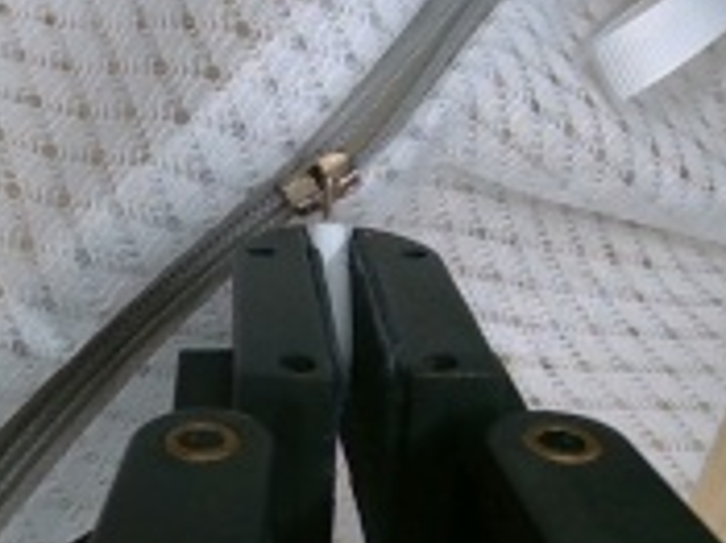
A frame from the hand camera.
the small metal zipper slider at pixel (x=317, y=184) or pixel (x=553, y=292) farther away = pixel (x=553, y=292)
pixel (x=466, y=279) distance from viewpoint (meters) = 0.175
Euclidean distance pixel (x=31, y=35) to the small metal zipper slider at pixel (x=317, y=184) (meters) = 0.055
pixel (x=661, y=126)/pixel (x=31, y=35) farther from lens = pixel (x=661, y=126)
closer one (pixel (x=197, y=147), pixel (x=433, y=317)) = pixel (x=433, y=317)
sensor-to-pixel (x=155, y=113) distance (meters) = 0.151
